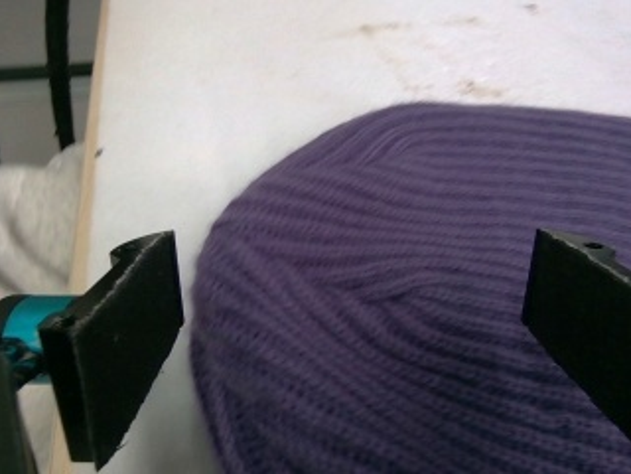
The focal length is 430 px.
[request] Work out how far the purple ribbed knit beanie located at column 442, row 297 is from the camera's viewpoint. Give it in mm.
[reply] It's roughly 115 millimeters from the lens.
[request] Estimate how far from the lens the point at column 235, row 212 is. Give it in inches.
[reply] Depth: 5.3 inches.
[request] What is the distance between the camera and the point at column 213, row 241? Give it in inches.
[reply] Around 5.2 inches.
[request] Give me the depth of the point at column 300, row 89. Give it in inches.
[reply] It's about 7.8 inches away.
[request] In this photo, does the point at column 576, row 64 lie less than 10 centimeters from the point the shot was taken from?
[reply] nope
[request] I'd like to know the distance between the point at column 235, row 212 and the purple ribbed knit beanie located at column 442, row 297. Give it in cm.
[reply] Looks like 6.6 centimeters.
